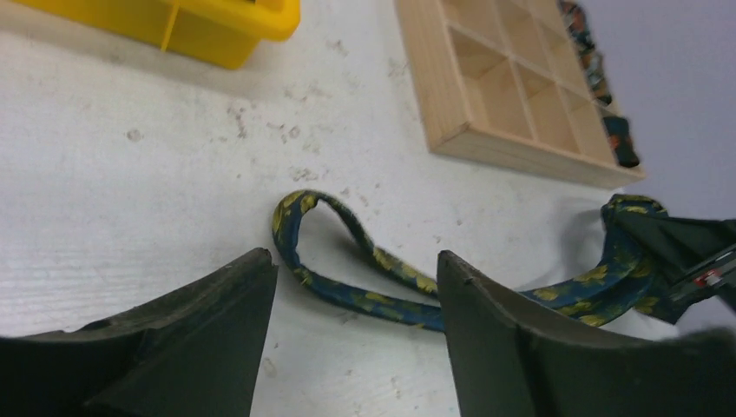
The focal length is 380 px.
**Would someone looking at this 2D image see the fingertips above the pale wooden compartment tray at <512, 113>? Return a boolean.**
False

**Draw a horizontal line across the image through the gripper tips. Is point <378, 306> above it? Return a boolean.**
False

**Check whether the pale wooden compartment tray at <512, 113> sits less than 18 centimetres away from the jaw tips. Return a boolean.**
False

